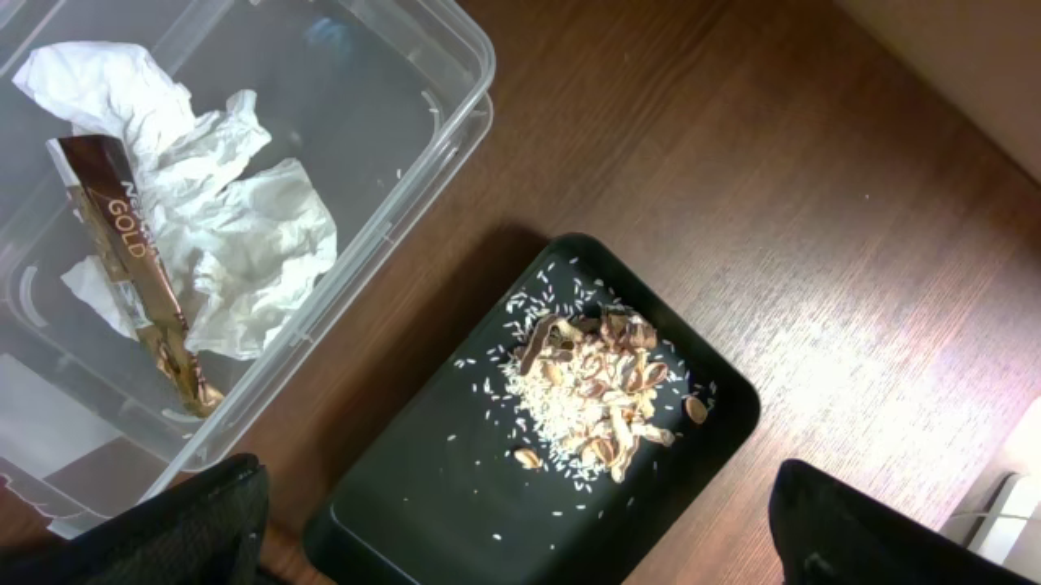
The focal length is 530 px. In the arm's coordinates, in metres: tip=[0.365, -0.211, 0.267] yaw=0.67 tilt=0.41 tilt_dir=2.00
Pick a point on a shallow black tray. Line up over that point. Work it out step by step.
Shallow black tray: pixel (417, 509)
Where the gripper would land: (477, 330)
Error right in the picture ≈ -0.042 m
Error up in the picture ≈ -0.127 m
Picture right, in the arm's axes = (cos(yaw), sin(yaw)) = (cos(0.67), sin(0.67)) = (0.784, 0.621)
Picture up, in the arm's axes = (-sin(yaw), cos(yaw)) = (-0.621, 0.784)
Move = error right × picture right + error up × picture up = -0.042 × (0.784, 0.621) + (-0.127) × (-0.621, 0.784) = (0.046, -0.126) m
New position = tip + move = (0.365, -0.211) + (0.046, -0.126) = (0.411, -0.337) m
Length of the move = √(0.046² + (-0.126)²) = 0.134 m
Already lined up (within 0.02 m)? 0.134 ≥ 0.02, so no
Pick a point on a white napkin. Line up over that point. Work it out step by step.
White napkin: pixel (244, 233)
Where the gripper would land: (477, 330)
Error right in the picture ≈ -0.144 m
Error up in the picture ≈ 0.063 m
Picture right, in the arm's axes = (cos(yaw), sin(yaw)) = (cos(0.67), sin(0.67)) = (0.784, 0.621)
Picture up, in the arm's axes = (-sin(yaw), cos(yaw)) = (-0.621, 0.784)
Move = error right × picture right + error up × picture up = -0.144 × (0.784, 0.621) + 0.063 × (-0.621, 0.784) = (-0.152, -0.040) m
New position = tip + move = (0.365, -0.211) + (-0.152, -0.040) = (0.213, -0.251) m
Length of the move = √((-0.152)² + (-0.040)²) = 0.157 m
Already lined up (within 0.02 m)? 0.157 ≥ 0.02, so no
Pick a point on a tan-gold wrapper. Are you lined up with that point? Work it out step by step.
Tan-gold wrapper: pixel (91, 163)
Where the gripper would land: (477, 330)
Error right in the picture ≈ -0.206 m
Error up in the picture ≈ 0.096 m
Picture right, in the arm's axes = (cos(yaw), sin(yaw)) = (cos(0.67), sin(0.67)) = (0.784, 0.621)
Picture up, in the arm's axes = (-sin(yaw), cos(yaw)) = (-0.621, 0.784)
Move = error right × picture right + error up × picture up = -0.206 × (0.784, 0.621) + 0.096 × (-0.621, 0.784) = (-0.221, -0.053) m
New position = tip + move = (0.365, -0.211) + (-0.221, -0.053) = (0.144, -0.264) m
Length of the move = √((-0.221)² + (-0.053)²) = 0.227 m
Lined up (within 0.02 m)? 0.227 ≥ 0.02, so no
